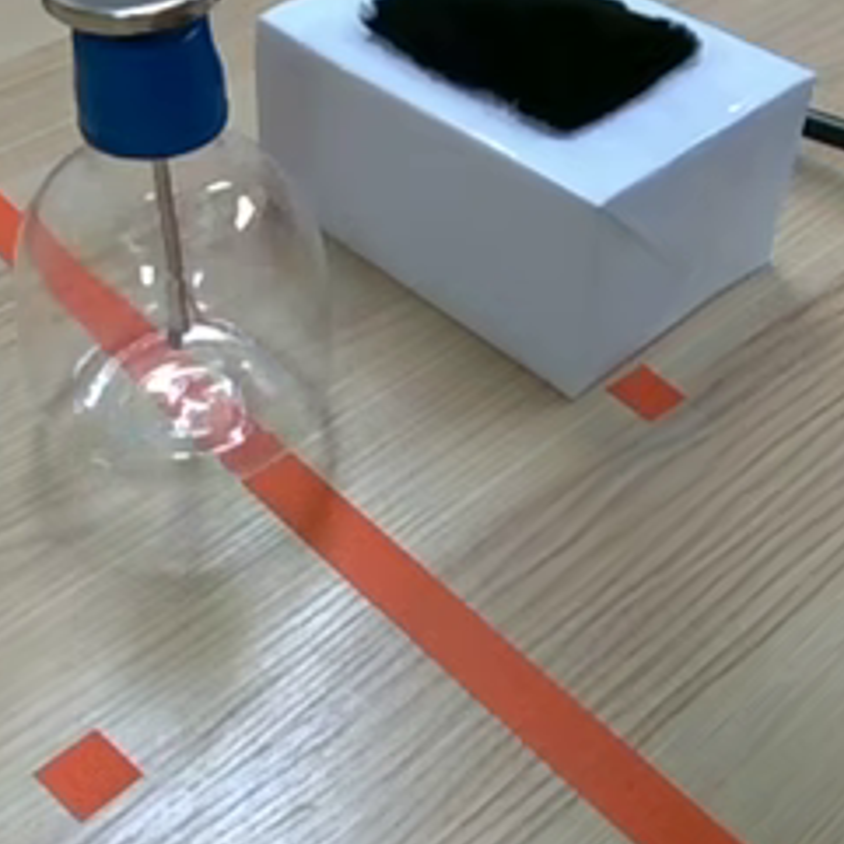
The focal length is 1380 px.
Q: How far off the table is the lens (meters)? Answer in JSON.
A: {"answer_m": 0.317}
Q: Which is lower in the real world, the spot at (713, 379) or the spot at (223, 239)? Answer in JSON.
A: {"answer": "spot at (713, 379)"}
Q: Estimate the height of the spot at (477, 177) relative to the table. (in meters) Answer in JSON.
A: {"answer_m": 0.064}
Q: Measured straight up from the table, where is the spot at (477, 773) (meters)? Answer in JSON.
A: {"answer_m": 0.000}
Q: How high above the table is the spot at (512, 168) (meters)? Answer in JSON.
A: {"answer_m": 0.074}
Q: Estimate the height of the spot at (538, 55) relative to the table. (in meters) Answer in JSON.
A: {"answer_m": 0.083}
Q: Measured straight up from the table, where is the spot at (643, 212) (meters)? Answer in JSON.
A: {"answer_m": 0.065}
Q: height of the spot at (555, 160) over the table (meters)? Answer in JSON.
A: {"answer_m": 0.079}
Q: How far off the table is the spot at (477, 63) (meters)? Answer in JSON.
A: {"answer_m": 0.081}
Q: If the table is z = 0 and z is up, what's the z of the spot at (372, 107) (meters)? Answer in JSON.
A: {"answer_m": 0.068}
